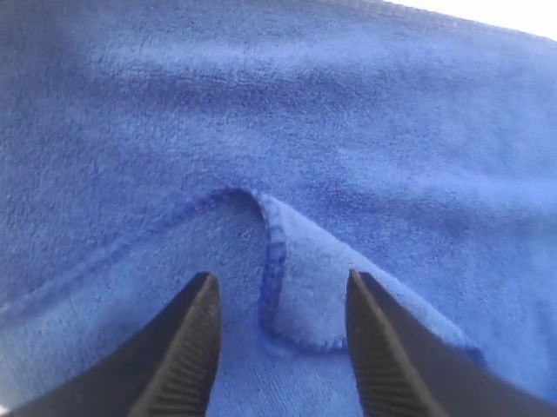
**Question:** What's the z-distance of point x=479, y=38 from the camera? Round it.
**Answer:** 20 cm

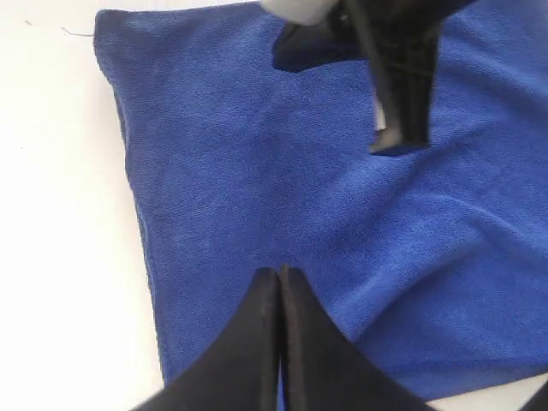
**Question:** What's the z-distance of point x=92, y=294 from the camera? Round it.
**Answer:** 27 cm

